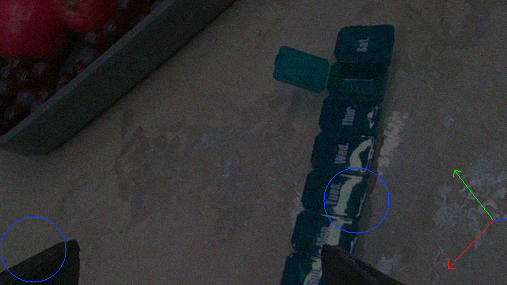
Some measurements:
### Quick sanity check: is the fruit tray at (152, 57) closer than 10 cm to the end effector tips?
no

